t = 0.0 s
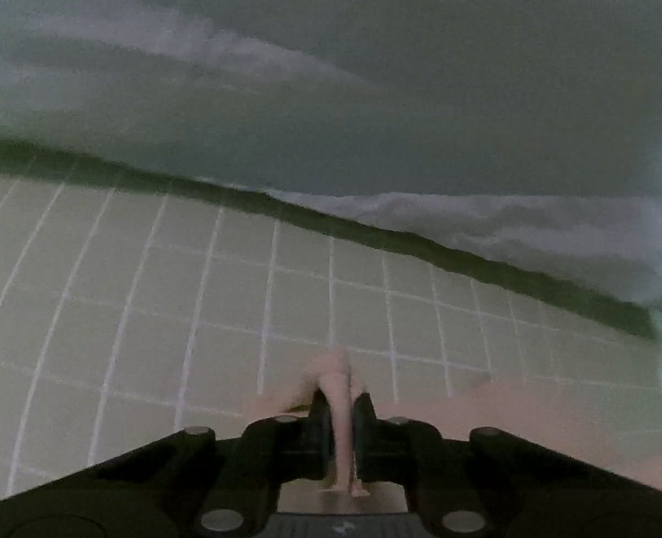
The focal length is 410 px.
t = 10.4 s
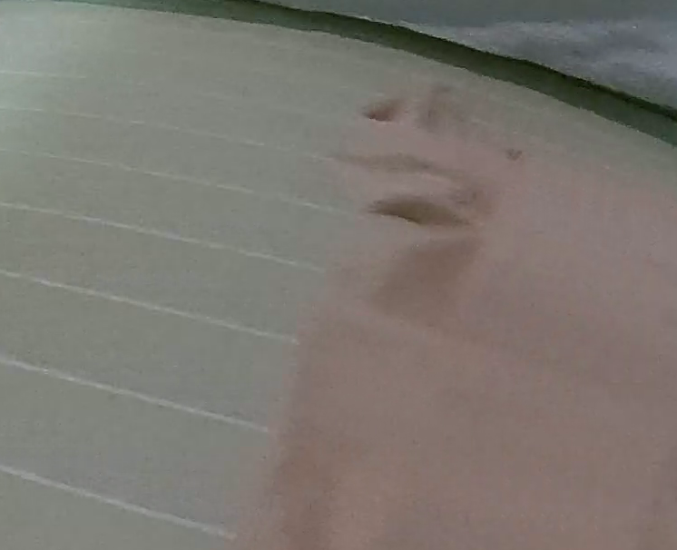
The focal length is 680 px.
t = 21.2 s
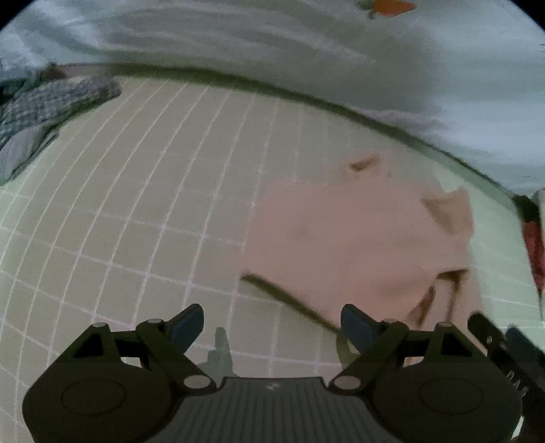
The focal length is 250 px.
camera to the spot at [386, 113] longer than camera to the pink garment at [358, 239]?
Yes

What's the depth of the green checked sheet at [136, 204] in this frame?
I'd estimate 207 mm.

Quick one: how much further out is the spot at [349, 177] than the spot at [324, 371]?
That's about 106 mm.

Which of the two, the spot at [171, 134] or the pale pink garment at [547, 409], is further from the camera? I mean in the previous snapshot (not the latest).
The spot at [171, 134] is farther.

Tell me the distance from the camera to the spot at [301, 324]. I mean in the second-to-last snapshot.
Somewhere near 289 mm.

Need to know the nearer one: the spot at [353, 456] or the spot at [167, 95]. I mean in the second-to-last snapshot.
The spot at [353, 456], it seems.

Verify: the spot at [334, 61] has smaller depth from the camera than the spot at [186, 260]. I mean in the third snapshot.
No

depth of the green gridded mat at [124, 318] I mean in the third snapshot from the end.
The green gridded mat at [124, 318] sits about 218 mm away.

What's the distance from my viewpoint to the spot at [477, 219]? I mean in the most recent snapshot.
Maybe 322 mm.

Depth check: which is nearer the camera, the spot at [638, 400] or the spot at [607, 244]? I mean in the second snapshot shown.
The spot at [638, 400], by the look of it.

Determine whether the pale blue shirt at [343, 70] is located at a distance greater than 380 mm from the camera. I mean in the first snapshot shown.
No

